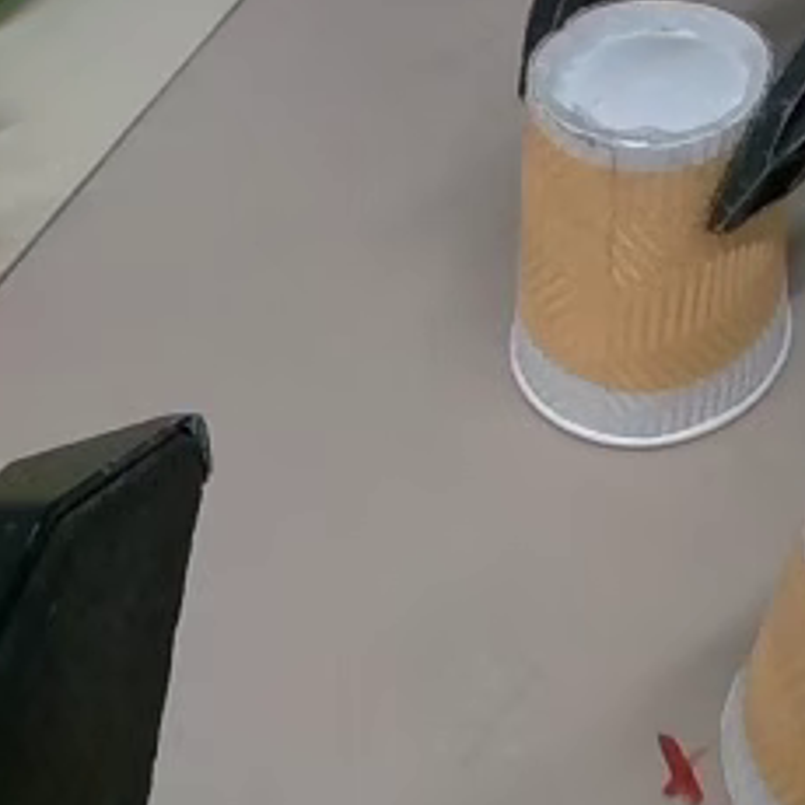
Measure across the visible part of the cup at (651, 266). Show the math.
Physical size ≈ 10.1 cm
Endpoints: (651, 1), (651, 446)
Size in the image = 446 - 1 = 445 px
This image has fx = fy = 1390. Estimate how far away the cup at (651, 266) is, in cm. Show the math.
Distance from the camera = focal length · physical size / size in the image = 1390 · 10.1 / 445 = 31.5 cm
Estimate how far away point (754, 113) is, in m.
0.28
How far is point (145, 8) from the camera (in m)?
0.46
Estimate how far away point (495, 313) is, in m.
0.36
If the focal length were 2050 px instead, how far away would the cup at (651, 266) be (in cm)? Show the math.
Distance from the camera = focal length · physical size / size in the image = 2050 · 10.1 / 445 = 46.5 cm
